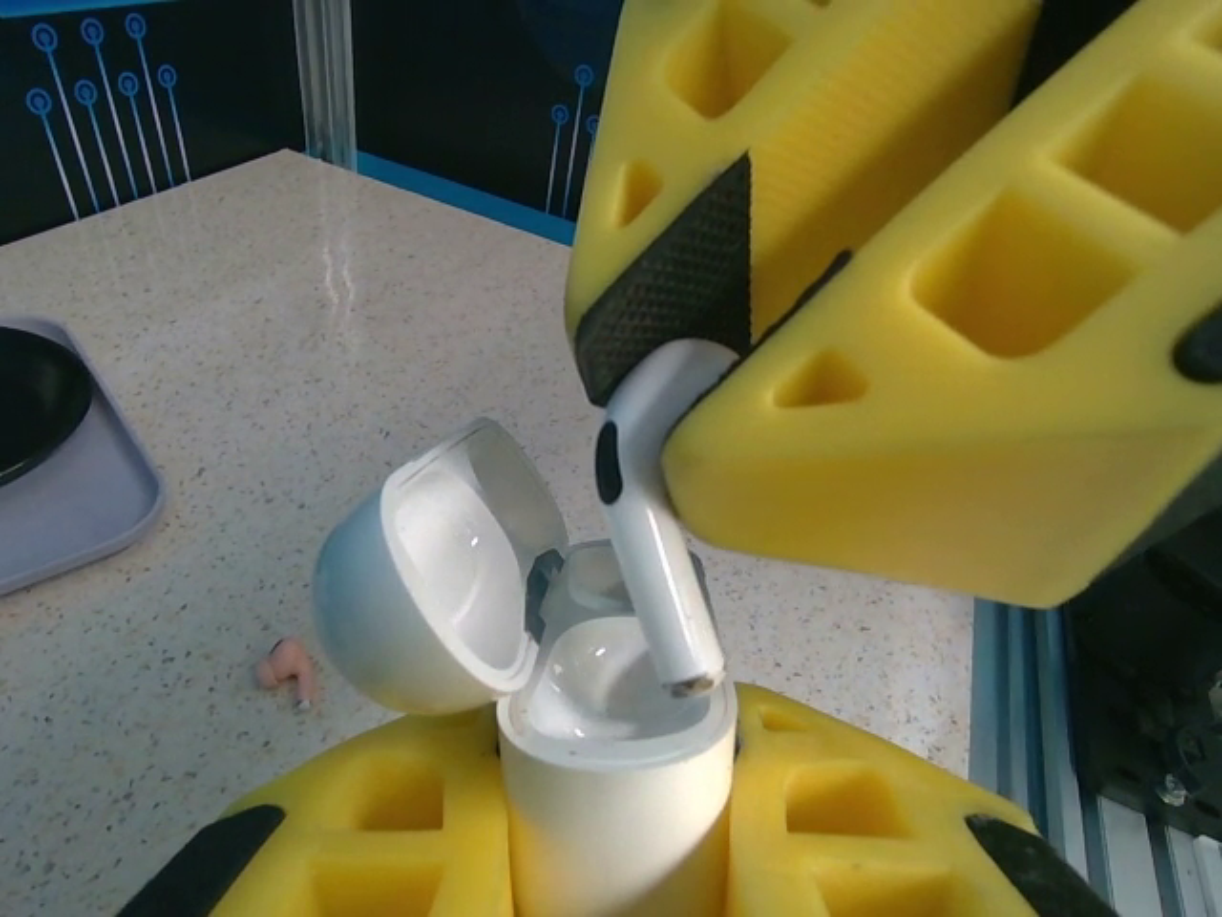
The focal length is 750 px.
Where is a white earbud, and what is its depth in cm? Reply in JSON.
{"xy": [680, 371], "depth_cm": 6.7}
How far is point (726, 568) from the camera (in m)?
0.413
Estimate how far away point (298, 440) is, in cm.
43.3
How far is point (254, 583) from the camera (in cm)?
35.4
